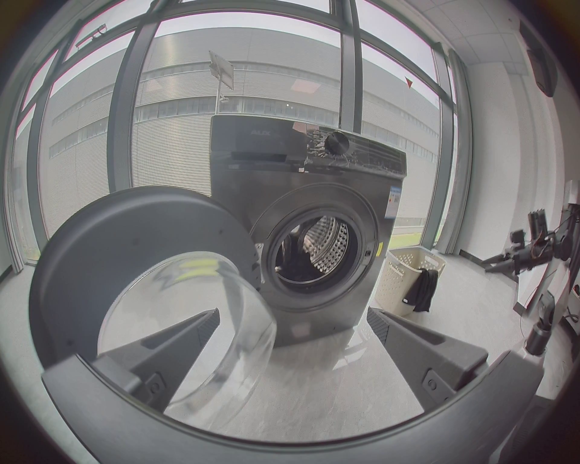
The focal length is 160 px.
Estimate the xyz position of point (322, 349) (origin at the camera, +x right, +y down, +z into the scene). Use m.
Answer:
(0.150, 0.540, 0.614)

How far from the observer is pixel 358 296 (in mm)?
609

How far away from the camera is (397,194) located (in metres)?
0.47

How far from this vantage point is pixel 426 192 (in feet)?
4.70

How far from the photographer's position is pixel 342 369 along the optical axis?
1.685 feet

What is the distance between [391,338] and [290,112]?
1.13 metres

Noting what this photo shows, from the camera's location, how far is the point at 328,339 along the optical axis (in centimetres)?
66.3

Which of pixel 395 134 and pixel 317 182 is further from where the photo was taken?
pixel 395 134

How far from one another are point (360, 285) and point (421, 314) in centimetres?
67.0

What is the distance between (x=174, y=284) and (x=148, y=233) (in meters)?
0.07

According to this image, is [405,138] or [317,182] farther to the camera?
[405,138]

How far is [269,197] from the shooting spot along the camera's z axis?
0.37 m

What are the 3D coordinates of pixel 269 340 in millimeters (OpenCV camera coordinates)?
(-41, 216, 274)

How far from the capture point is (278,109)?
0.82 m

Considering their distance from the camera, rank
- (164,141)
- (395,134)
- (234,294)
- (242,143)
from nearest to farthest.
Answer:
1. (234,294)
2. (242,143)
3. (164,141)
4. (395,134)

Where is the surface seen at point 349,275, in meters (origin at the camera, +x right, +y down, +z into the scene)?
(0.218, 0.159, 0.547)

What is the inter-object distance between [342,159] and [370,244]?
12.50 inches

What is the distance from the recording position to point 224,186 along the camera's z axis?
328mm

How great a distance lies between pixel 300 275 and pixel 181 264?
19.69 inches

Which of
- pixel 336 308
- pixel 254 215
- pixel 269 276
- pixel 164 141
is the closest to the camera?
pixel 254 215

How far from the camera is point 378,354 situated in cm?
56.1

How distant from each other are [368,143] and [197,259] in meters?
0.49

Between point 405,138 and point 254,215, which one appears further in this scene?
point 405,138
